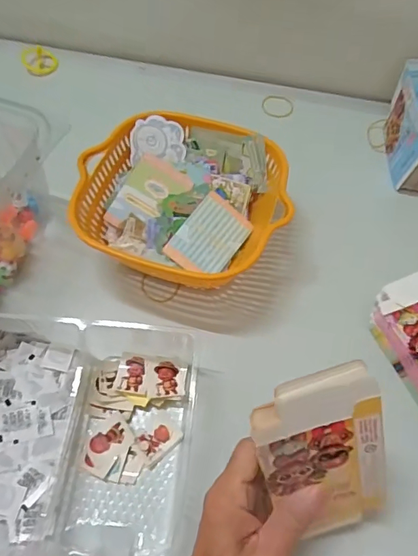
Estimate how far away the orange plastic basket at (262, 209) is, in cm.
46.0
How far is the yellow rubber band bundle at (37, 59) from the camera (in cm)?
63.2
